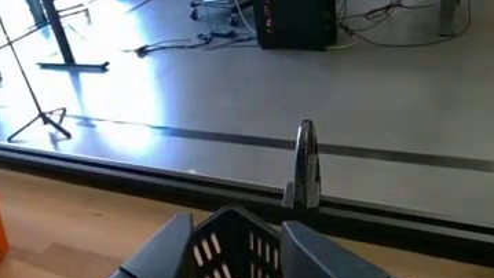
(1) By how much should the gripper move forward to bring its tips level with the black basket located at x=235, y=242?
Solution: 14.2cm
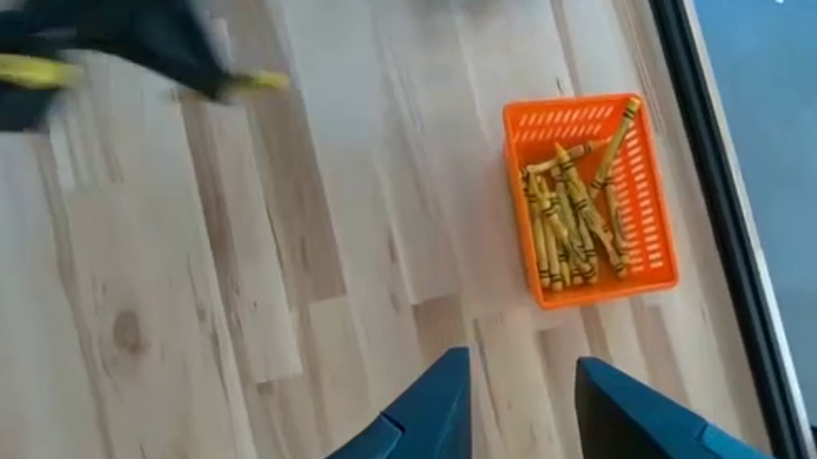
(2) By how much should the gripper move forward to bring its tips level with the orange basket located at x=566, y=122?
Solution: 34.3cm
